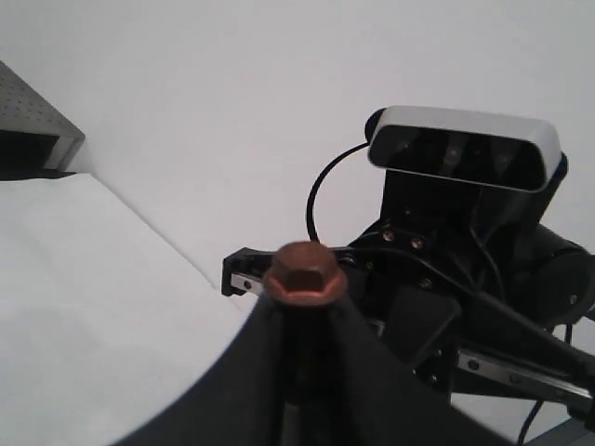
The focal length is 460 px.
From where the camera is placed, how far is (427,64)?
70.8 cm

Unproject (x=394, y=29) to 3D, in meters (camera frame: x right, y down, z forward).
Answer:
(0.149, -0.269, 0.714)

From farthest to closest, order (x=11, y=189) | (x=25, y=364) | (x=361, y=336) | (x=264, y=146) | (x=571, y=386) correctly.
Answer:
(x=264, y=146) > (x=11, y=189) > (x=25, y=364) > (x=571, y=386) > (x=361, y=336)

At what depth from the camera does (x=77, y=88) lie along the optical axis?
2.841ft

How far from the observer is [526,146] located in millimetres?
159

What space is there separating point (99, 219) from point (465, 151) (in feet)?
2.317

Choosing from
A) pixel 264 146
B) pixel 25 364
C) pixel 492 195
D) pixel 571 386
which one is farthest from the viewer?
pixel 264 146

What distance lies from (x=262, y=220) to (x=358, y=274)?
23.90 inches

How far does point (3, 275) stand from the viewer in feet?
1.719

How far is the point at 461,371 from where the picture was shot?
178 mm

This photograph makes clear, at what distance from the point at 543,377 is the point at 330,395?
107 mm

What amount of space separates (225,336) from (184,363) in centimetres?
12.4

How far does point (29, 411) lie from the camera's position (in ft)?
1.356

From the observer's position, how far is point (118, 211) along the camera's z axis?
2.714 feet

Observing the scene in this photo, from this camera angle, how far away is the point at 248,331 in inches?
3.68

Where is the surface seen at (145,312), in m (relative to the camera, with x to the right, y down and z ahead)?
(-0.212, 0.152, 0.640)

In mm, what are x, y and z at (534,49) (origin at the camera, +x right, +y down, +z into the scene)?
(339, -221, 667)

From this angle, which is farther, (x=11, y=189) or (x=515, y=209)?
(x=11, y=189)

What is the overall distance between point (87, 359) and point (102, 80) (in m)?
0.541

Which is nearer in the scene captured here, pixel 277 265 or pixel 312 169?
pixel 277 265

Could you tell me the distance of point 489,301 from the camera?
0.174m

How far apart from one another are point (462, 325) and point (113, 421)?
0.415 meters

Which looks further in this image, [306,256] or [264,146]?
[264,146]
